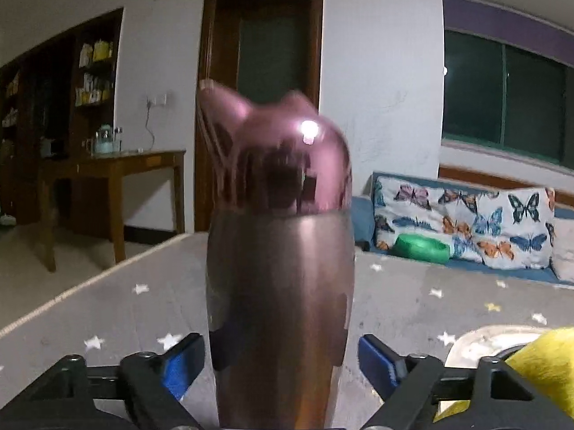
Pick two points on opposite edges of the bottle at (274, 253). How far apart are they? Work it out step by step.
True size ≈ 5.3 cm
Opposite edges: (206, 257), (354, 250)
Size in pixels = √((354 − 206)² + (257 − 250)²) = 148 px
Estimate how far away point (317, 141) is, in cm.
10.1
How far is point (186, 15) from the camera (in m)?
2.01
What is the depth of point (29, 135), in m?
2.83
